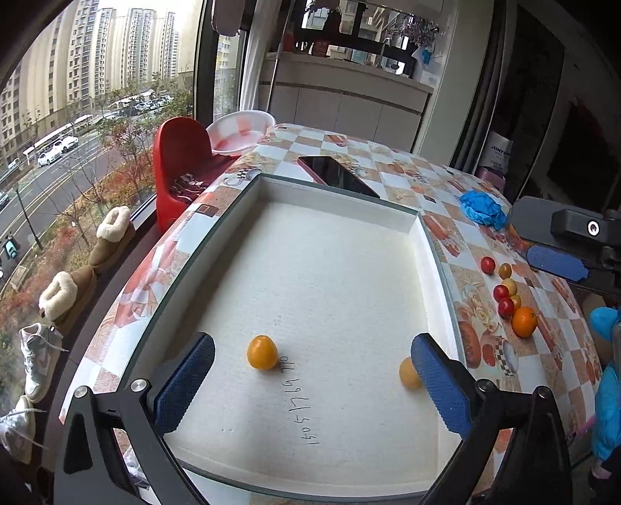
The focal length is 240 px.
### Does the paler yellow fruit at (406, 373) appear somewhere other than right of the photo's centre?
no

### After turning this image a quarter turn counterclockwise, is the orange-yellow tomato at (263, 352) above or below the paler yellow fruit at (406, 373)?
below

